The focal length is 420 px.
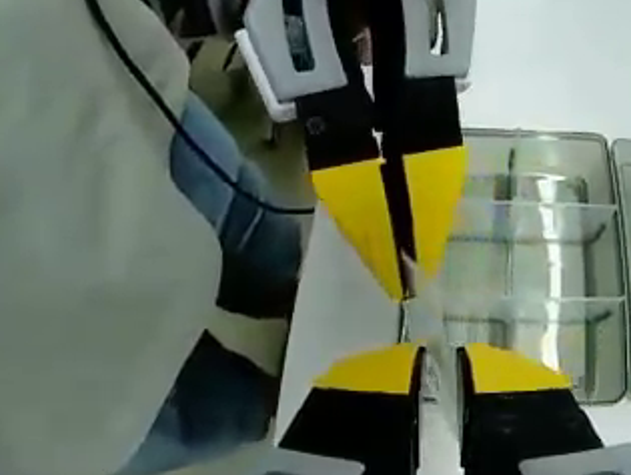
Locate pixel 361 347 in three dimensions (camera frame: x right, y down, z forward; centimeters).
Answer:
(2.6, 6.9, 25.7)

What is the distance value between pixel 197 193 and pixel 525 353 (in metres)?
0.265

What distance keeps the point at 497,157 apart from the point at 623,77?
0.155m

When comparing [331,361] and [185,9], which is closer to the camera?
[331,361]

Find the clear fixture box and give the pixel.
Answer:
[543,271]

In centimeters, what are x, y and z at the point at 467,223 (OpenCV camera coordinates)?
(10.0, -0.8, 26.5)

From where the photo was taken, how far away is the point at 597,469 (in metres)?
0.049

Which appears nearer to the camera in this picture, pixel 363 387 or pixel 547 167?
pixel 363 387

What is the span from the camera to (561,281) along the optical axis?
0.229 m

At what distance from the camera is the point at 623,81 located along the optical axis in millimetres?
262

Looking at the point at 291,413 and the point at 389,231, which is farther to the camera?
the point at 291,413

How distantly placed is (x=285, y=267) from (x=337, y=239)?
0.219 m

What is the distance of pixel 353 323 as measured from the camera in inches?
10.42

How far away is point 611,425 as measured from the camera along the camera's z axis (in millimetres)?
186

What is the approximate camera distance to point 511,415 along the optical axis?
72 mm

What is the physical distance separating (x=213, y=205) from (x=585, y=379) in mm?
306

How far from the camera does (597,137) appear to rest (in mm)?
209

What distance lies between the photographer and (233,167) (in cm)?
37.6
